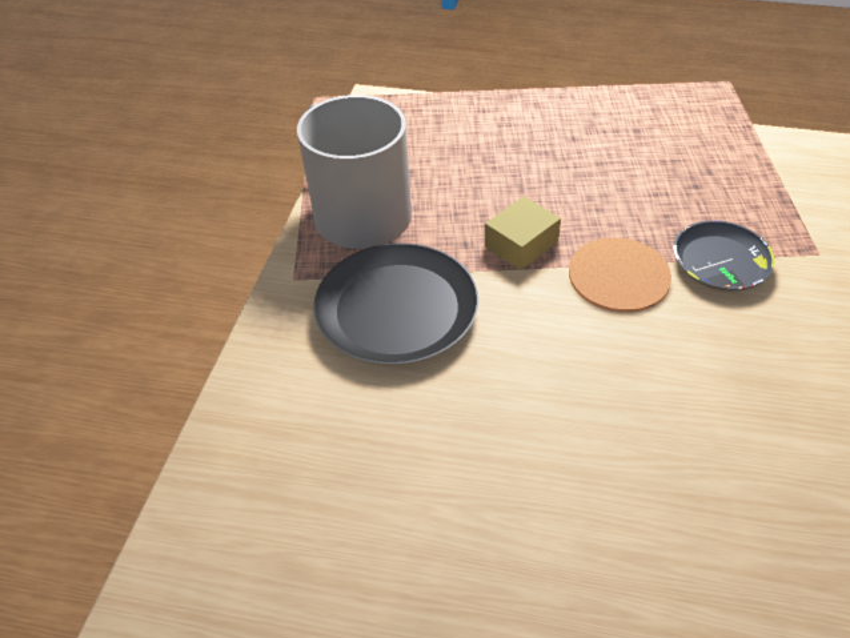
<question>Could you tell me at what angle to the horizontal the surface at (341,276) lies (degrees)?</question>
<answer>Approximately 30°.</answer>
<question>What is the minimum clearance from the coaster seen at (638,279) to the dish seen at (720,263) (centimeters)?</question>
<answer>Approximately 0.8 centimetres.</answer>
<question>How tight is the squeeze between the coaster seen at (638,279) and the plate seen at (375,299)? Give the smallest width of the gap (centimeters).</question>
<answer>Approximately 8.2 centimetres.</answer>
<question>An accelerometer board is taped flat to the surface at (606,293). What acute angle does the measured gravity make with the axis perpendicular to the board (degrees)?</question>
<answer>Approximately 0°.</answer>
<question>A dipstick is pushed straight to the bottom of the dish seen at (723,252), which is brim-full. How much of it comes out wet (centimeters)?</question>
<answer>Approximately 1.0 centimetres.</answer>
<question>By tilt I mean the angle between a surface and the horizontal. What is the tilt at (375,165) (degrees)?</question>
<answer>Approximately 90°.</answer>
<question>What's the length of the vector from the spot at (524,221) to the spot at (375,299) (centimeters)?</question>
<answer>Approximately 14.4 centimetres.</answer>
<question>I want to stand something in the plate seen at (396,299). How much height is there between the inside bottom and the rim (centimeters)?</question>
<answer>Approximately 1.0 centimetres.</answer>
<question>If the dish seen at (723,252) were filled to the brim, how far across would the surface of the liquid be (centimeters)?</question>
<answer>Approximately 8.0 centimetres.</answer>
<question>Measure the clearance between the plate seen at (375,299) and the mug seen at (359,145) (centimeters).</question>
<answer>Approximately 1.3 centimetres.</answer>
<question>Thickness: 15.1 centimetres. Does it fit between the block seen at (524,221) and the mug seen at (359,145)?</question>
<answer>No.</answer>
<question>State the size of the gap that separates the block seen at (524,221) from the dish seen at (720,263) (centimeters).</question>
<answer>Approximately 9.8 centimetres.</answer>
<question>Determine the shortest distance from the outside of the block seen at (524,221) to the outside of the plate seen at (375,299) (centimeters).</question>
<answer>Approximately 3.8 centimetres.</answer>
